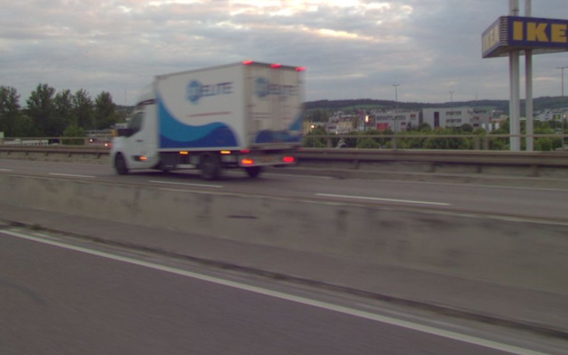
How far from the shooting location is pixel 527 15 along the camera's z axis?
209ft

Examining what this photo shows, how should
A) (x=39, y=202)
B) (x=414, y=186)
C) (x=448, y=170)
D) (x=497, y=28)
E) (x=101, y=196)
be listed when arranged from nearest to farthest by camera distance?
(x=101, y=196) < (x=39, y=202) < (x=414, y=186) < (x=448, y=170) < (x=497, y=28)

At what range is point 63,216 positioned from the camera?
9873 mm

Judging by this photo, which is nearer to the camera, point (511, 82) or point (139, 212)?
point (139, 212)

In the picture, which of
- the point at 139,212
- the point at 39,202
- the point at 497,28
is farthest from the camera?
the point at 497,28

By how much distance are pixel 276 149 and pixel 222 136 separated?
201 centimetres

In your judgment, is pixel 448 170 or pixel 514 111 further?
pixel 514 111

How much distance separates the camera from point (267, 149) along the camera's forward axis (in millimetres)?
14350

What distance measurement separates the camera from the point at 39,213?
10349 millimetres

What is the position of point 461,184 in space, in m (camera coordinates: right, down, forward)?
(4.31, 0.16, 14.19)

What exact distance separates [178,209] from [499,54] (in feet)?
221

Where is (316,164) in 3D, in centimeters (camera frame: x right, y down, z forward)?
(84, -35, 1524)

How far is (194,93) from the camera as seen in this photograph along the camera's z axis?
16.1 metres

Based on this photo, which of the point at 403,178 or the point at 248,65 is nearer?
the point at 248,65

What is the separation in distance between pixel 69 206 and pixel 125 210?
1653 millimetres

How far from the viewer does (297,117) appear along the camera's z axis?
14036 millimetres

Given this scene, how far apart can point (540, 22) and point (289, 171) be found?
55.4m

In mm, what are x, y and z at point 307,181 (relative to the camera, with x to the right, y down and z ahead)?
(647, 97, 15853)

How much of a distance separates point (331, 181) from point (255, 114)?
2.82 m

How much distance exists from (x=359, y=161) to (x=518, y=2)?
5463 centimetres

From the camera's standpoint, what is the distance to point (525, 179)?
1362cm

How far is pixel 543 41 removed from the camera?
6226 centimetres

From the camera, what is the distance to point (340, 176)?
56.3 feet
